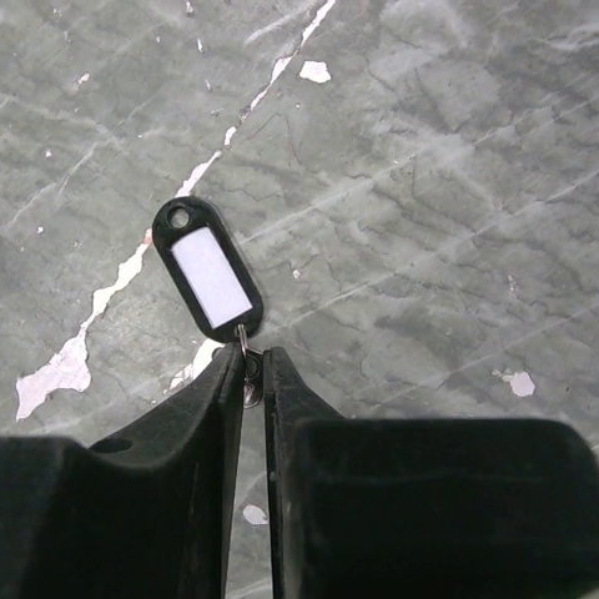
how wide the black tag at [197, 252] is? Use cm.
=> 2
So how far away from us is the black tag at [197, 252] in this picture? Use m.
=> 0.15
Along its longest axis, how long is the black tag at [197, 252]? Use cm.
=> 4
